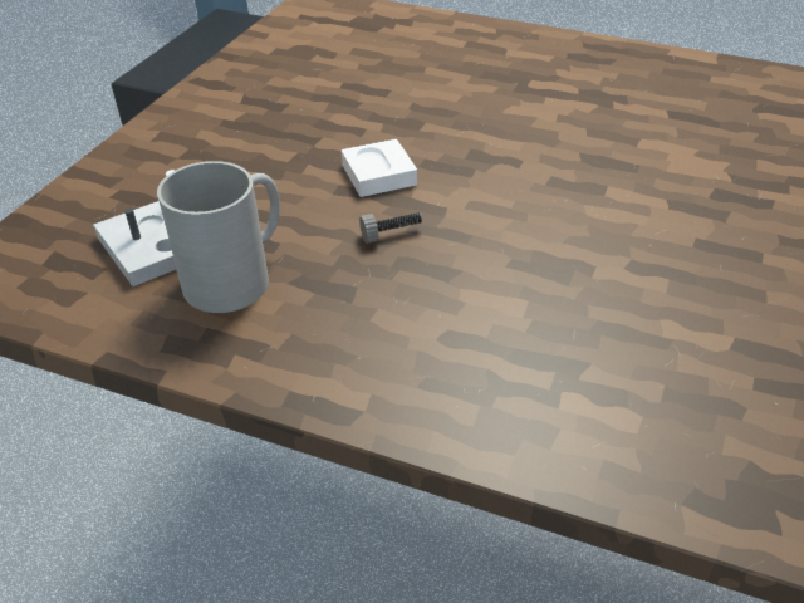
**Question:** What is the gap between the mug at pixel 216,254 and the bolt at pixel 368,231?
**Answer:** 8.2 cm

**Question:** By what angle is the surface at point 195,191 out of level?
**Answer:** 90°

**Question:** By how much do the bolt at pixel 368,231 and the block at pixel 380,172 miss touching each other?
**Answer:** 6.3 cm

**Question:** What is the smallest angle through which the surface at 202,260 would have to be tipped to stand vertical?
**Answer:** 0°

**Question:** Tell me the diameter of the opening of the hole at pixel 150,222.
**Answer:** 2.5 cm

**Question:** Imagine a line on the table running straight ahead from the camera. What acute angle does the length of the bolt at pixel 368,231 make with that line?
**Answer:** 72°

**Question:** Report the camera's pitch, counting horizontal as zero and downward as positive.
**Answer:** 42°

